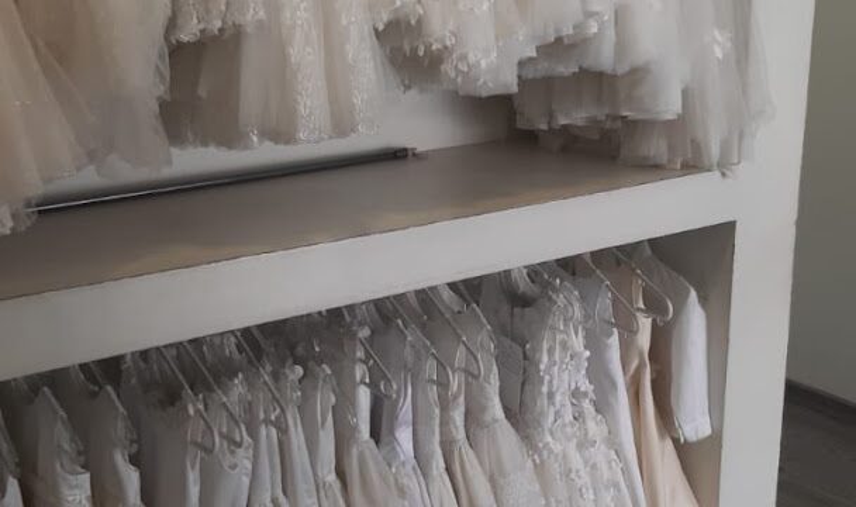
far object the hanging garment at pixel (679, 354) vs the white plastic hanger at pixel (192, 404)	hanging garment
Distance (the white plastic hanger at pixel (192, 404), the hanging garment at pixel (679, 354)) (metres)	1.011
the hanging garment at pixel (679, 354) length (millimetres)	397
